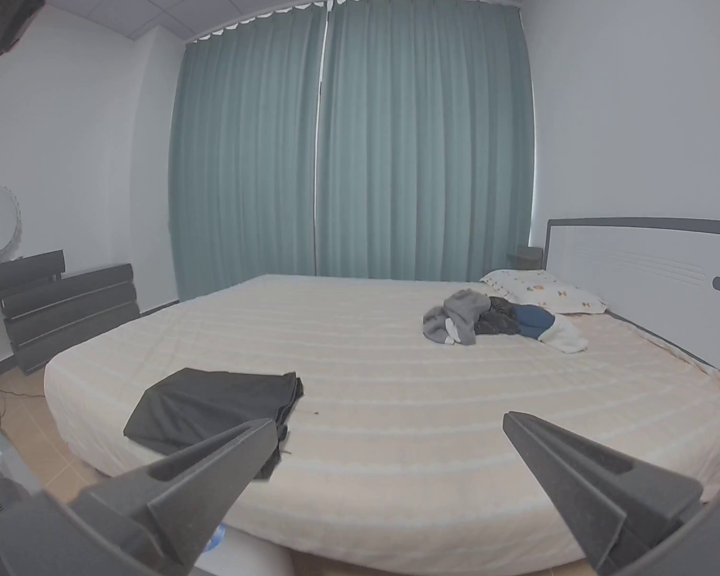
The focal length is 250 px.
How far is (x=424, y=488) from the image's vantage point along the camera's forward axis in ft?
0.853

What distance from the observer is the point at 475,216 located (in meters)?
1.730

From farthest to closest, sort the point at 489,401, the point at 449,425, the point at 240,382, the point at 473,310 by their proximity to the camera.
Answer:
the point at 473,310 > the point at 240,382 > the point at 489,401 > the point at 449,425

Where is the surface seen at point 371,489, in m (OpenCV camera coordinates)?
(0.010, 0.258, 0.265)

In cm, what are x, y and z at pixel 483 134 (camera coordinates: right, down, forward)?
(90.9, -117.0, 157.8)

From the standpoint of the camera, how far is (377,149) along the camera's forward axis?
5.711ft

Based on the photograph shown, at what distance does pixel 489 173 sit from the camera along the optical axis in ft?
5.375

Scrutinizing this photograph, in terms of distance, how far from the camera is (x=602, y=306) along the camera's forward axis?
0.812 metres

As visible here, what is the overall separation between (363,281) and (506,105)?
1.762 metres

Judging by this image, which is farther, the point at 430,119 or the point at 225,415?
the point at 430,119

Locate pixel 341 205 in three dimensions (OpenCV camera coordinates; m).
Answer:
(-0.147, -0.636, 1.880)

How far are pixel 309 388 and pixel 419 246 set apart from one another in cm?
155.6

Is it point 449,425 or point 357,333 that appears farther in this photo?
point 357,333

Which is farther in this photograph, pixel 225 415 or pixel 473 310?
pixel 473 310

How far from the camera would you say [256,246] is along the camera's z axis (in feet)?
6.791

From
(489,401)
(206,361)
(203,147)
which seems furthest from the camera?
(203,147)

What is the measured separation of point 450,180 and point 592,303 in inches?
50.31

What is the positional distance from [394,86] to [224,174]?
5.236 ft

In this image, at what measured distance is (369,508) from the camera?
24.5cm

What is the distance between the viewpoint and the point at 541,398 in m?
0.400

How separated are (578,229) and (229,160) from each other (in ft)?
8.644

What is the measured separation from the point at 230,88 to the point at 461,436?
285.8 centimetres

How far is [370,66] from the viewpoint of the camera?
1591mm
